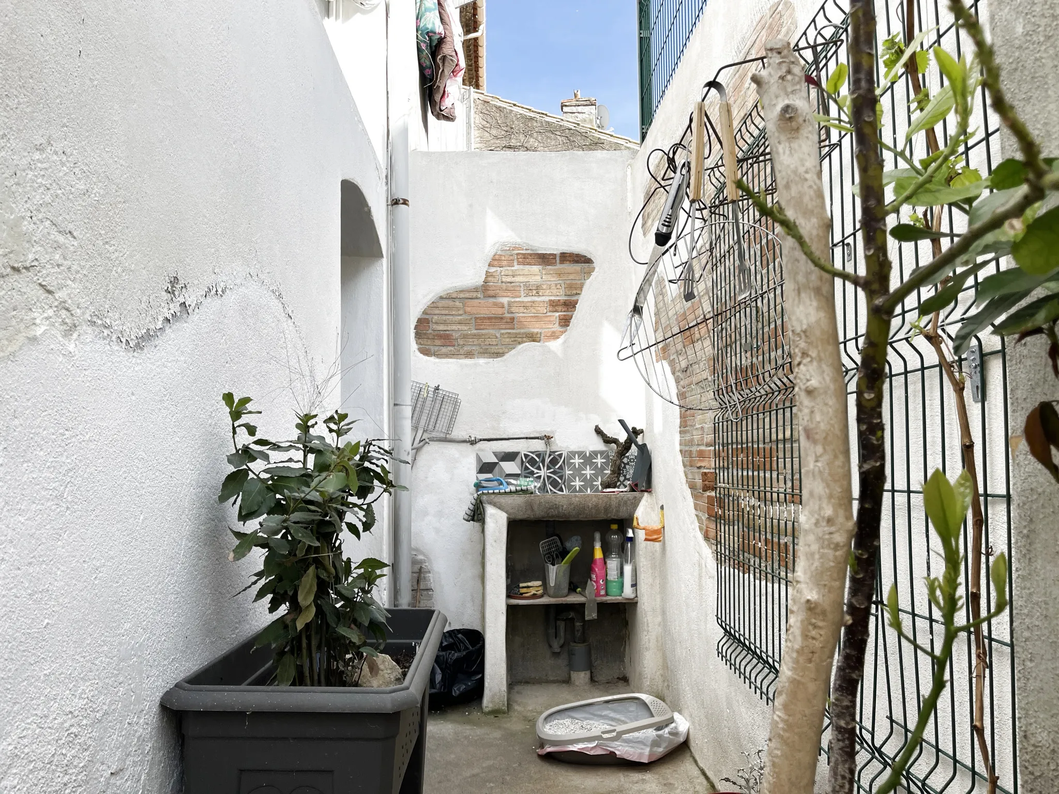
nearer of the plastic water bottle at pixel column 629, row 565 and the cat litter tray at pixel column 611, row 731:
The cat litter tray
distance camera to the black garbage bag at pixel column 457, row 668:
15.7ft
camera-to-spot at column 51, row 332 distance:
7.0ft
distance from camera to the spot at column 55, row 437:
7.0ft
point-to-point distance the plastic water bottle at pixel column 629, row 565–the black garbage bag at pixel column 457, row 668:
2.7ft
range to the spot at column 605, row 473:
16.9ft
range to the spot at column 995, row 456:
8.0ft
